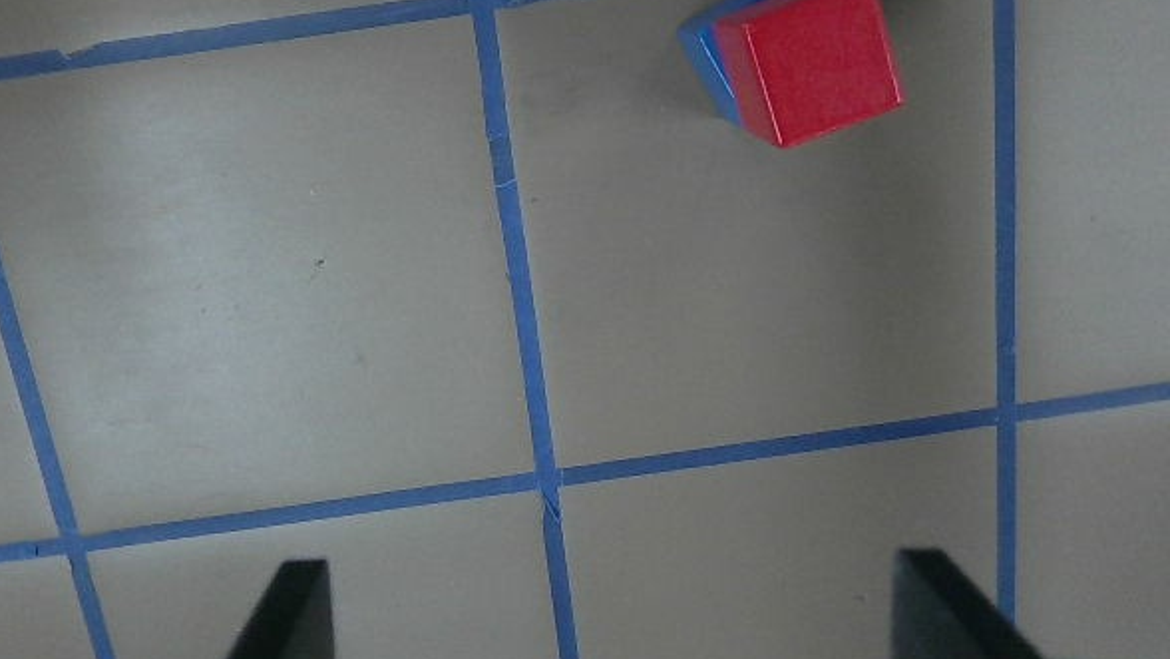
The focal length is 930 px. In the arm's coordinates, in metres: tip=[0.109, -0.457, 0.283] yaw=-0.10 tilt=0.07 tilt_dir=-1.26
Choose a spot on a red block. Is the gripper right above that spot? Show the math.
Red block: at (808, 62)
Where the gripper would land: (545, 255)
Error right in the image ≈ 0.093 m
Error up in the image ≈ 0.088 m
Image right, in the arm's axes = (cos(yaw), sin(yaw)) = (cos(-0.10), sin(-0.10)) = (0.995, -0.100)
Image up, in the arm's axes = (-sin(yaw), cos(yaw)) = (0.100, 0.995)
Move = error right × image right + error up × image up = 0.093 × (0.995, -0.100) + 0.088 × (0.100, 0.995) = (0.101, 0.078) m
Target = tip + move = (0.109, -0.457) + (0.101, 0.078) = (0.210, -0.379) m
Distance to move = √(0.101² + 0.078²) = 0.128 m
Lined up (within 0.02 m)? 0.128 ≥ 0.02, so no
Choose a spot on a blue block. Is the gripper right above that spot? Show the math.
Blue block: at (699, 30)
Where the gripper would land: (545, 255)
Error right in the image ≈ 0.063 m
Error up in the image ≈ 0.102 m
Image right, in the arm's axes = (cos(yaw), sin(yaw)) = (cos(-0.10), sin(-0.10)) = (0.995, -0.100)
Image up, in the arm's axes = (-sin(yaw), cos(yaw)) = (0.100, 0.995)
Move = error right × image right + error up × image up = 0.063 × (0.995, -0.100) + 0.102 × (0.100, 0.995) = (0.073, 0.095) m
Target = tip + move = (0.109, -0.457) + (0.073, 0.095) = (0.182, -0.362) m
Distance to move = √(0.073² + 0.095²) = 0.120 m
Lined up (within 0.02 m)? 0.120 ≥ 0.02, so no
